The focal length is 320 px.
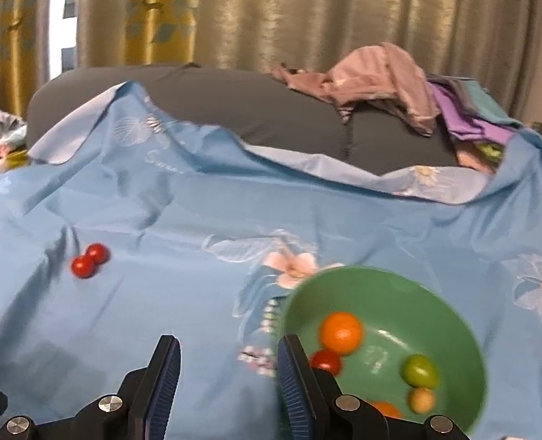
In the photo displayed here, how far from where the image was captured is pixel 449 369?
0.876ft

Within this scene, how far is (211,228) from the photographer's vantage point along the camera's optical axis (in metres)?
0.45

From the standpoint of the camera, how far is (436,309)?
300 mm

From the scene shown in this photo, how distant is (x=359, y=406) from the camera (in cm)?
7.3

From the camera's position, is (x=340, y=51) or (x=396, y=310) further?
(x=340, y=51)

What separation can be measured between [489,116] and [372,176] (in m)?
0.32

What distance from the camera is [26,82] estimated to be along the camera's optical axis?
880mm

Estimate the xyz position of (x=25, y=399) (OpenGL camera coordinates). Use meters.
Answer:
(-0.217, -0.156, -0.190)

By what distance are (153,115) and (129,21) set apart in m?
0.61

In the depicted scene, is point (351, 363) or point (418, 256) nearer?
point (351, 363)

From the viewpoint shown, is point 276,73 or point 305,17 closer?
point 276,73

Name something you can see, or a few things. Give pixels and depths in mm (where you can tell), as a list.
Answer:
- red tomato (326, 361)
- green fruit (419, 370): 275 mm

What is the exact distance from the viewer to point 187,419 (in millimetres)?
219

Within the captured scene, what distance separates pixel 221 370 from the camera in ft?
0.89

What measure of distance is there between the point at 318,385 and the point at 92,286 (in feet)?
1.09

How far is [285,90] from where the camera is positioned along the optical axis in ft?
2.18

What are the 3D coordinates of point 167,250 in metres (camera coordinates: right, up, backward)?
(-0.130, -0.037, -0.389)

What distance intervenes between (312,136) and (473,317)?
46.0cm
